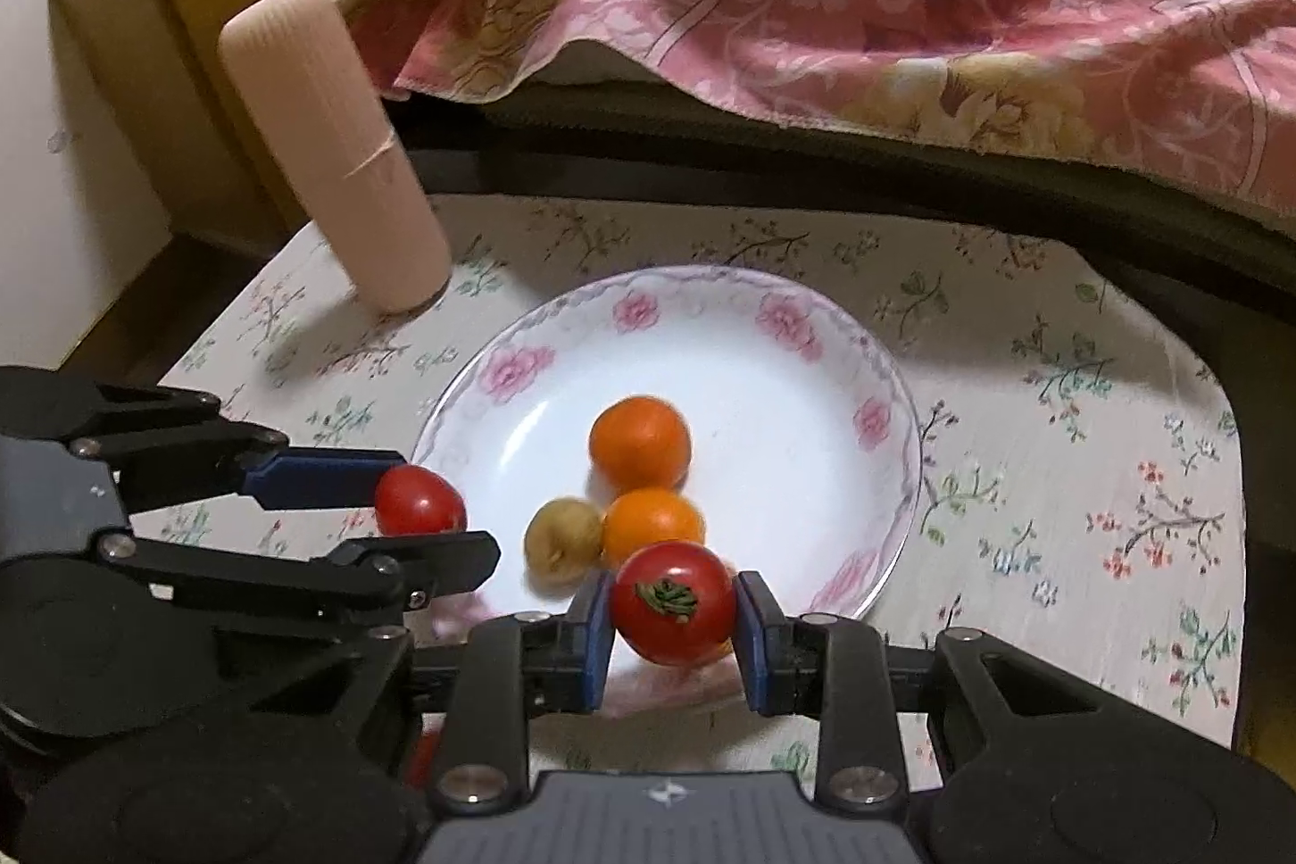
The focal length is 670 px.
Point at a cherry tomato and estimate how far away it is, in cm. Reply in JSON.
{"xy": [672, 595], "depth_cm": 12.8}
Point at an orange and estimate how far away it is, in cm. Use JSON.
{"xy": [638, 438], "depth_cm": 22.5}
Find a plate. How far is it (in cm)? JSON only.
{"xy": [796, 406], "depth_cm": 24.9}
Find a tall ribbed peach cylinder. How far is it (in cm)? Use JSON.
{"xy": [291, 60], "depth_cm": 21.9}
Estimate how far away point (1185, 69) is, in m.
0.16
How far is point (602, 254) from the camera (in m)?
0.34
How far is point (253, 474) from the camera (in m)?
0.16
